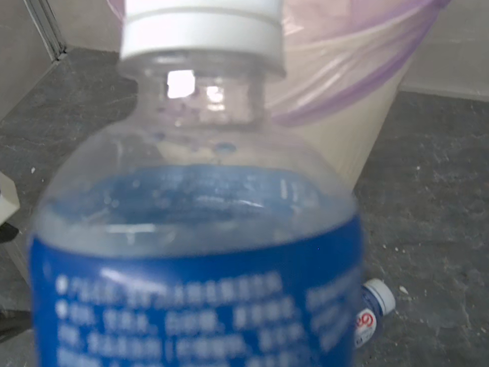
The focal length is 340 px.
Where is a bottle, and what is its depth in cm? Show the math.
Location: (376, 295)
Edge pixels: (370, 339), (381, 280)
Span in the image = √((381 − 370)² + (339 − 280)²) = 60 px
True span ≈ 5.6 cm
Distance = focal length × true span ÷ span in the image = 340 × 5.6 ÷ 60 = 31.7 cm
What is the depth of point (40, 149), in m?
0.607
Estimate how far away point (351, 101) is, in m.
0.224
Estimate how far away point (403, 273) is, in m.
0.393
